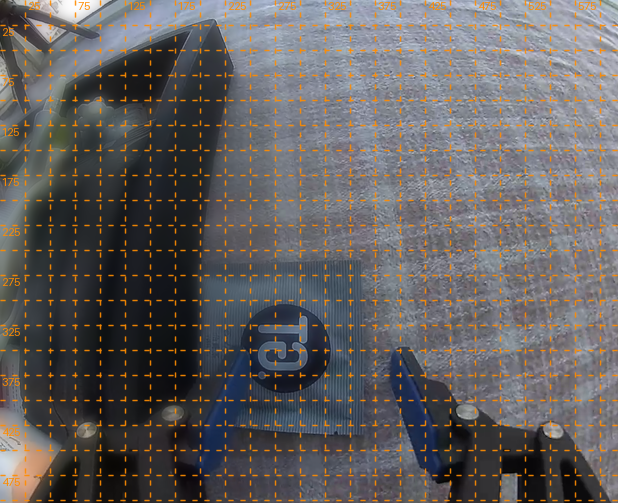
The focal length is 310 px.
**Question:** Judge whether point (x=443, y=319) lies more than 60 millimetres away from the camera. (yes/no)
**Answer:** Yes.

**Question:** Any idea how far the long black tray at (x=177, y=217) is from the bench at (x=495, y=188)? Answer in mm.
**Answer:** The Euclidean distance from the long black tray at (x=177, y=217) to the bench at (x=495, y=188) measures 149 millimetres.

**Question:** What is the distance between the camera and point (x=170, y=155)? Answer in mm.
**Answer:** The distance from the camera to point (x=170, y=155) is 116 millimetres.

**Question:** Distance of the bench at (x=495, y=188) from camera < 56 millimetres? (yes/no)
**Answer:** No.

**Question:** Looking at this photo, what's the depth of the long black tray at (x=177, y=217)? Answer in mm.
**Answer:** The distance from the camera to the long black tray at (x=177, y=217) is 122 millimetres.

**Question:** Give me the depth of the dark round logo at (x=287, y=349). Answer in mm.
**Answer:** The dark round logo at (x=287, y=349) sits 123 millimetres from the camera.

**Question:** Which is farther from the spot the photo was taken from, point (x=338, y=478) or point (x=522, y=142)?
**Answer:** From the camera's viewpoint, the farther of point (x=338, y=478) and point (x=522, y=142) is point (x=522, y=142).

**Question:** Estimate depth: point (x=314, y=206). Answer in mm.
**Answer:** Relative to the camera, point (x=314, y=206) sits at a depth of 144 millimetres.

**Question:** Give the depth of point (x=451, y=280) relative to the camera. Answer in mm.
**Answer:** From where the picture was taken, point (x=451, y=280) is about 124 millimetres away.

